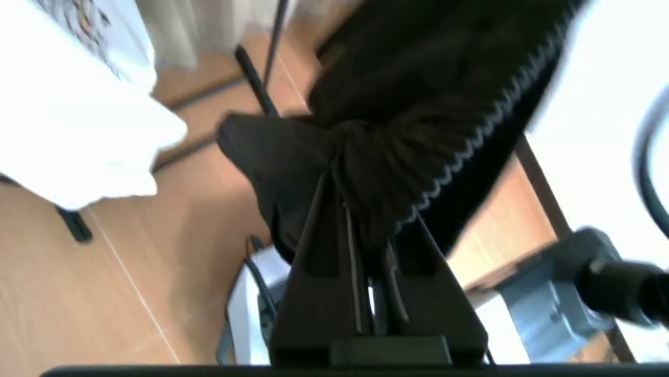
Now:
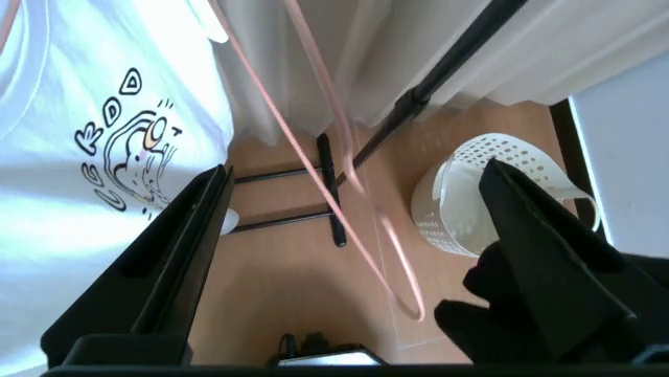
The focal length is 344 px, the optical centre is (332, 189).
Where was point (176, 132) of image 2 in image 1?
[104, 19]
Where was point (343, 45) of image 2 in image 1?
out of view
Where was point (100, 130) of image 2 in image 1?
out of view
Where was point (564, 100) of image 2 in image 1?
out of view
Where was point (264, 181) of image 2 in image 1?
[197, 104]
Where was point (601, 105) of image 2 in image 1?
out of view
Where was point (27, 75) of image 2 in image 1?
out of view
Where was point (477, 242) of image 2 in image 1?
hidden
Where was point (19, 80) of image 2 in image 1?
out of view
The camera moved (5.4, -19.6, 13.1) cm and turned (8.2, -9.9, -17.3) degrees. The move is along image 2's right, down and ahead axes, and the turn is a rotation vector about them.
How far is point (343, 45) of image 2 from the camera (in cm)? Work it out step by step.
Same point in image 1: out of view, so can't triangulate
Depth by eye ≈ 64.5 cm
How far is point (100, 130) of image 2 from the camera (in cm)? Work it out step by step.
Same point in image 1: out of view, so can't triangulate
Depth by eye ≈ 35.3 cm
